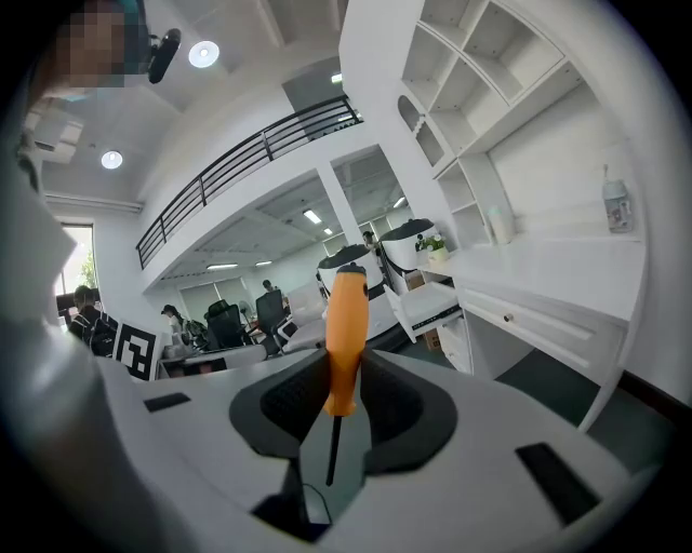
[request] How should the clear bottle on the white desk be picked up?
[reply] Grip it gently around the body and keep it upright, in case there is liquid inside.
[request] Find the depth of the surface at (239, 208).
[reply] 2.11m
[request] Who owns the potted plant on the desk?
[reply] The photo can't tell us who owns the plant.
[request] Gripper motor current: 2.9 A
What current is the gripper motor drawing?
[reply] The gripper motor is drawing 2.9 A.
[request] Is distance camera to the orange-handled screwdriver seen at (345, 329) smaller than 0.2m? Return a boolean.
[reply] true
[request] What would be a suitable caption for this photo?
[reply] A gripper holds a tool upright in a bright white room with a railed balcony.
